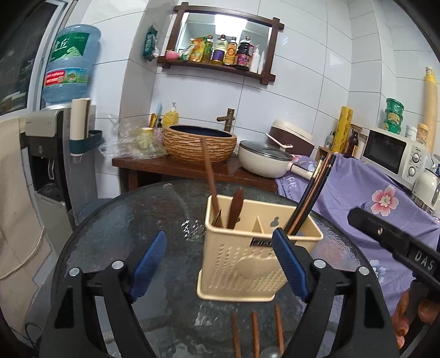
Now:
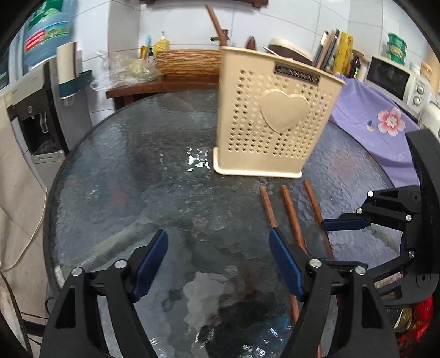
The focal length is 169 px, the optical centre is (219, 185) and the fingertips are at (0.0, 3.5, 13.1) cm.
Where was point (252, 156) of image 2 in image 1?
[228, 290]
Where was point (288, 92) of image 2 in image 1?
[263, 256]
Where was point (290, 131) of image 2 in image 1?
[262, 277]
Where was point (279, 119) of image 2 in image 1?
[252, 273]
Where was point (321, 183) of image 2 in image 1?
[292, 303]
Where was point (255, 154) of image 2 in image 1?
[231, 289]
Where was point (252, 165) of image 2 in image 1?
[228, 295]
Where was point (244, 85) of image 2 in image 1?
[223, 254]
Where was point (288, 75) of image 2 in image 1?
[264, 245]
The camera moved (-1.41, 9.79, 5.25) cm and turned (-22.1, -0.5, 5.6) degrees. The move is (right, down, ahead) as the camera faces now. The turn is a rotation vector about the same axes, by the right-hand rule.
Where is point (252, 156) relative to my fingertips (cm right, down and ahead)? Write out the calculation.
Match in image 1: (228, 290)
Lens distortion: too large to triangulate
Depth by eye: about 20.6 cm
Right of the camera = (x - centre x) * depth / focal length = (252 - 219) * 20.6 / 169 = 4.0 cm
Down from the camera = (y - centre y) * depth / focal length = (156 - 185) * 20.6 / 169 = -3.5 cm
Offset = (right, down, depth) - fingertips = (4.0, -3.5, 20.6) - (0.0, 3.5, 13.1) = (4.0, -7.0, 7.5) cm
Would closing now pinch that exact spot? no
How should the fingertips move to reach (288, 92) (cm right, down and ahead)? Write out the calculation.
Match in image 1: (263, 256)
Lens distortion: too large to triangulate
Depth by eye: about 14.1 cm
Right of the camera: about 6.9 cm
Down from the camera: about -9.3 cm
Offset = (right, down, depth) - fingertips = (6.9, -9.3, 14.1) - (0.0, 3.5, 13.1) = (6.9, -12.8, 1.0) cm
Would closing now pinch that exact spot? no
